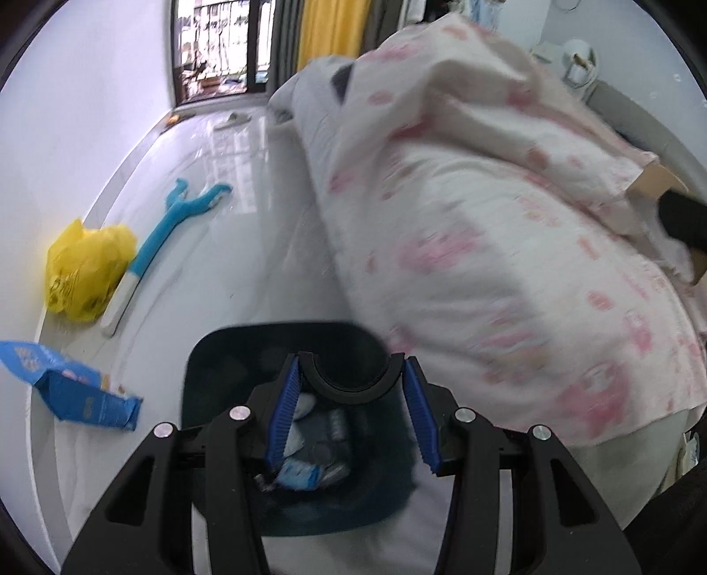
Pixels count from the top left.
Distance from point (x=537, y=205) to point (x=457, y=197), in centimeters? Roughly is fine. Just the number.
9
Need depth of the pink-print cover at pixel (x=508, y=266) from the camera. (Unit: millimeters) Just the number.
168
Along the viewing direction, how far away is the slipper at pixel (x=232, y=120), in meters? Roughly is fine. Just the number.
1.27
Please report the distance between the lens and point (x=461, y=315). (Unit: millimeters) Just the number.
194
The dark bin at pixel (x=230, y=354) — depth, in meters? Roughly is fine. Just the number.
0.29
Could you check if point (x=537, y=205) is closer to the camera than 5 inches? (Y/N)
N
